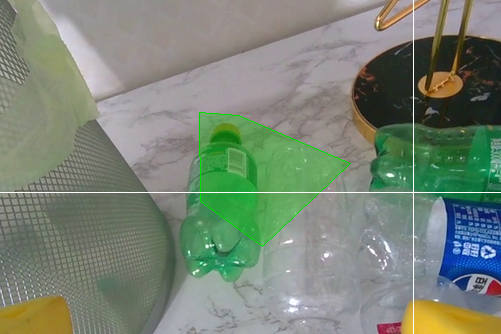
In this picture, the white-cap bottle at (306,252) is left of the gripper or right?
right
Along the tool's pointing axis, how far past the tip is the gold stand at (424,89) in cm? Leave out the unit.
24.8
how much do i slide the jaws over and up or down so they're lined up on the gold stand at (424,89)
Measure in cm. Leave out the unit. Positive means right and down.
[17.0, -2.4]
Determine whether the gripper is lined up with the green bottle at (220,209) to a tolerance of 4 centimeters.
No
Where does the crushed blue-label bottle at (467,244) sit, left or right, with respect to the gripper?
right
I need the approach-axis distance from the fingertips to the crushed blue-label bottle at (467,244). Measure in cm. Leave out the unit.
8.8
